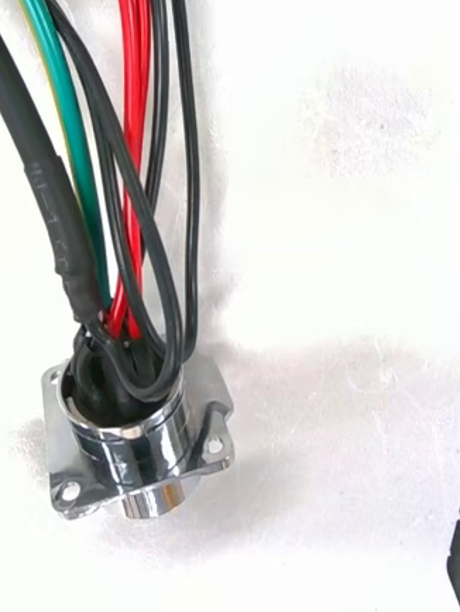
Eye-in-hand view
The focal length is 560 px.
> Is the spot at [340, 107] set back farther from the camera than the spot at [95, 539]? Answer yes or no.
no
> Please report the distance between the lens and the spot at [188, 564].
Seen from the camera, the spot at [188, 564] lies at a depth of 14.2 centimeters.
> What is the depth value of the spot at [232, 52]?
Seen from the camera, the spot at [232, 52] lies at a depth of 9.4 centimeters.
